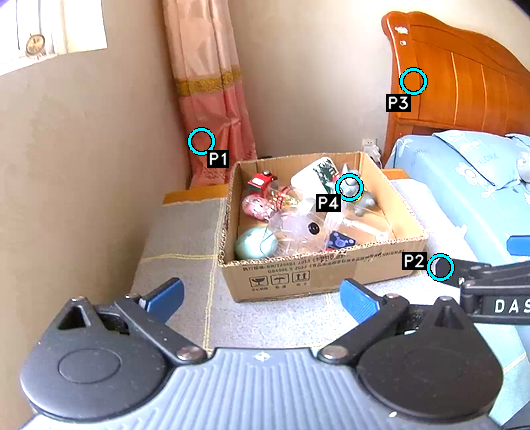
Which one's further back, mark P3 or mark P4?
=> Mark P3 is further away.
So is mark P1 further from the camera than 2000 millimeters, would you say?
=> No.
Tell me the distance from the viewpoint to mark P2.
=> It's 134 millimeters away.
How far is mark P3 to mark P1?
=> Around 937 millimeters.
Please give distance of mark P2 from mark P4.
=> Roughly 236 millimeters in a straight line.
